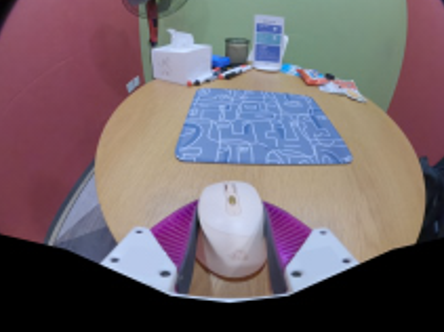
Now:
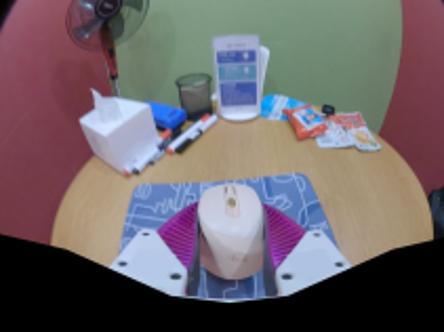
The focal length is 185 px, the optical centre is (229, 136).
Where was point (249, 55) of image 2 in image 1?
[277, 29]
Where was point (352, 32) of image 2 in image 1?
[359, 33]
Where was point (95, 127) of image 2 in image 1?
[171, 50]
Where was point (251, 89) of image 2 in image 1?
[276, 51]
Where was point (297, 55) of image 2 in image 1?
[311, 47]
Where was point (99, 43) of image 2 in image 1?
[146, 12]
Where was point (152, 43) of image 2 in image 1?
[187, 22]
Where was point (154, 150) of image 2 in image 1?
[210, 74]
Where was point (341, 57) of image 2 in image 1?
[349, 54]
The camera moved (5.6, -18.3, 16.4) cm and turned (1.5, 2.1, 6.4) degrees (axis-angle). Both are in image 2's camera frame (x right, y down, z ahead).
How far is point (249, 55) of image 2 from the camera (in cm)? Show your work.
In image 1: (277, 29)
Lens distortion: too large to triangulate
Depth by eye: about 37.8 cm
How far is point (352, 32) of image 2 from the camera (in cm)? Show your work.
In image 1: (359, 33)
Lens distortion: too large to triangulate
Depth by eye: about 89.3 cm
